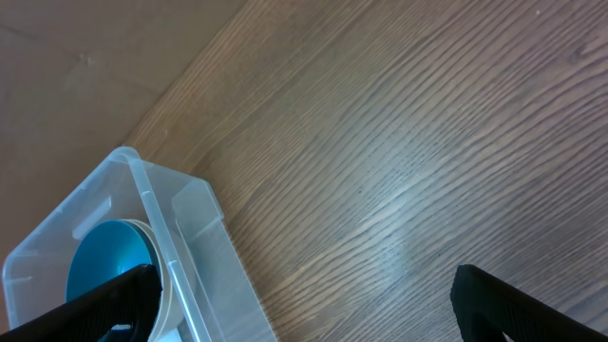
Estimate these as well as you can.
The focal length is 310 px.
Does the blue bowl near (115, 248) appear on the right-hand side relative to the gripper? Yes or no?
No
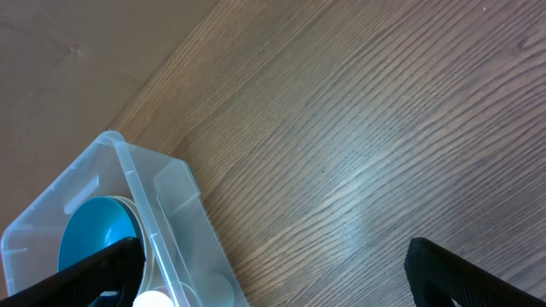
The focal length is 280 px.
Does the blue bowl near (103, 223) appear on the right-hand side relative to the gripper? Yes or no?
No
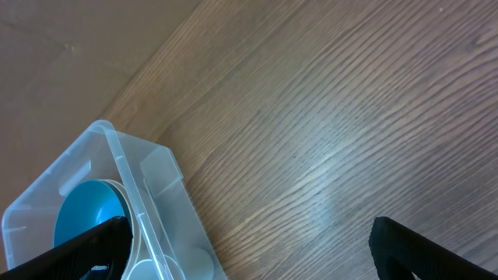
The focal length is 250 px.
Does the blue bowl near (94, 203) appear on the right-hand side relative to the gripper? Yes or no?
No
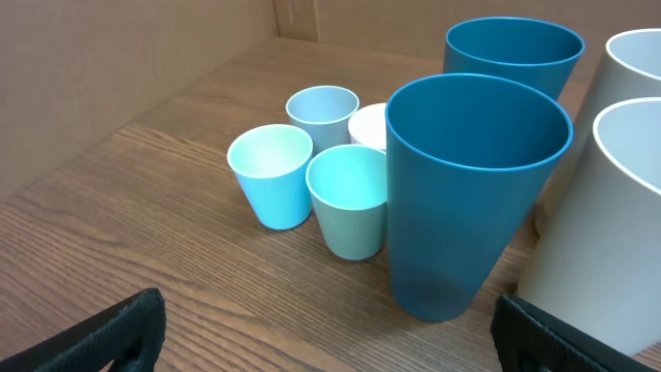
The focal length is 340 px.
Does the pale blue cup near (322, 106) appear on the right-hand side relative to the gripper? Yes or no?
No
